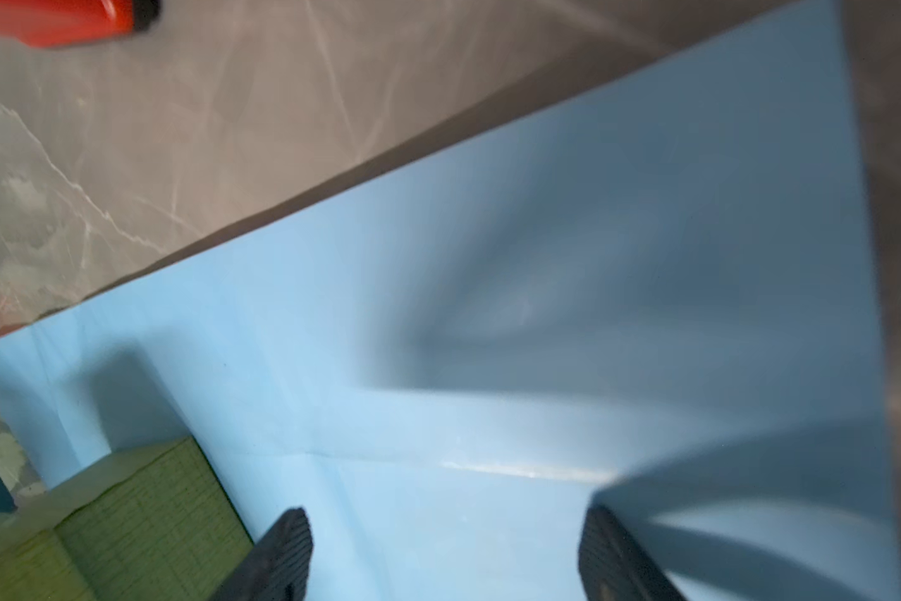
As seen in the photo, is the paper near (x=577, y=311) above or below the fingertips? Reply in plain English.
In the photo, the paper near (x=577, y=311) is above the fingertips.

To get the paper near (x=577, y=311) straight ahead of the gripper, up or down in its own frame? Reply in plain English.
To aim directly at the paper near (x=577, y=311), the end effector must shift, in its own frame, up.

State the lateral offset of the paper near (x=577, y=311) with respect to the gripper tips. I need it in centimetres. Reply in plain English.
The TCP must translate sideways to align with the paper near (x=577, y=311), by 2.7 cm right.

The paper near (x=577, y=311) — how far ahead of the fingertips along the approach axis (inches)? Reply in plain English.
The approach depth from the fingertips to the paper near (x=577, y=311) is about 0.3 in.

